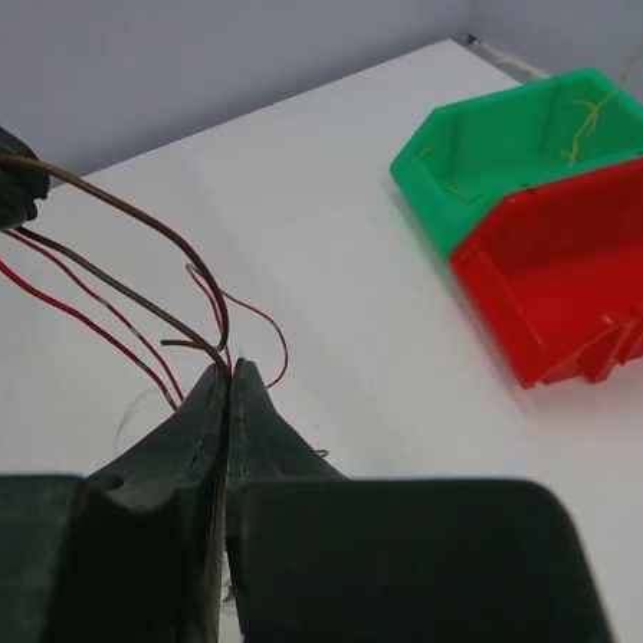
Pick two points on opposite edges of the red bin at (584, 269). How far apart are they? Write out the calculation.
True size: about 13.1 cm
Edges: (571, 177), (623, 362)
Size in pixels = sqrt((623 - 571)^2 + (362 - 177)^2) = 192 px
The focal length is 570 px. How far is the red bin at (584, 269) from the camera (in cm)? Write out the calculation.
Distance = focal length * true size / size in pixels = 570 * 13.1 / 192 = 38.9 cm
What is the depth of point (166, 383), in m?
0.436
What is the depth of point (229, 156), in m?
0.611
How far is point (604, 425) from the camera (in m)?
0.357
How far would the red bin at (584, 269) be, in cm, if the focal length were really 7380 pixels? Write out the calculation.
Distance = focal length * true size / size in pixels = 7380 * 13.1 / 192 = 503.5 cm
